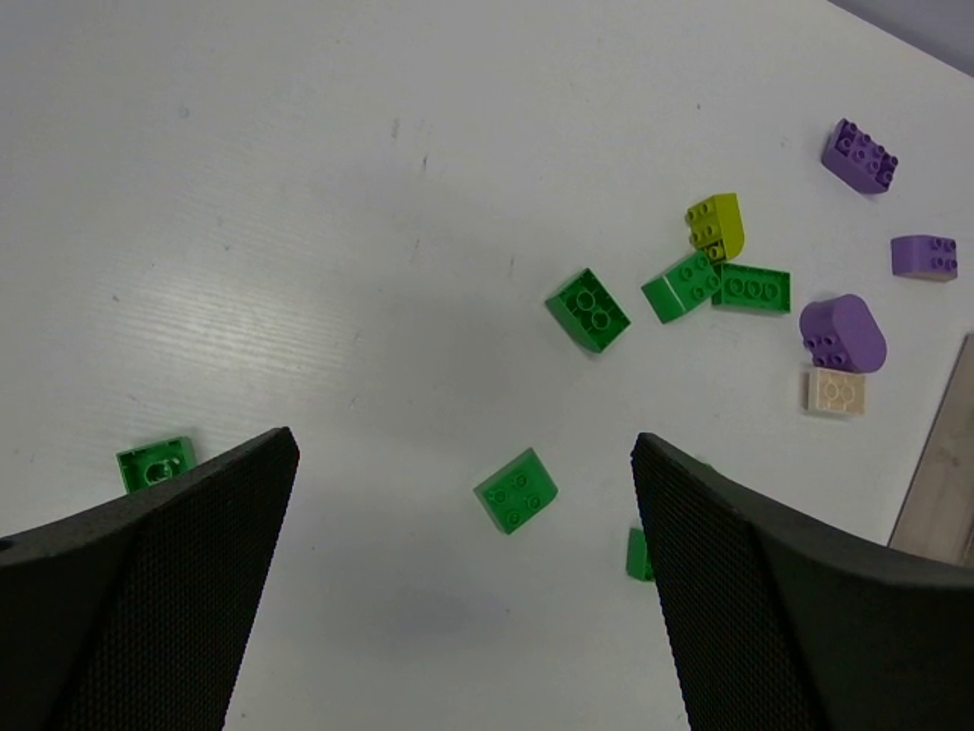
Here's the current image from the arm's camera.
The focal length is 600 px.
which direction does the purple rounded brick @ (843, 338) need to be dragged to reach the partly hidden green brick @ (515, 494), right or left?
a. left b. right
=> a
Considering only the image's vertical axis, to reach the partly hidden green brick @ (515, 494), which way does the purple rounded brick @ (843, 338) need to move?
a. down b. up
=> a
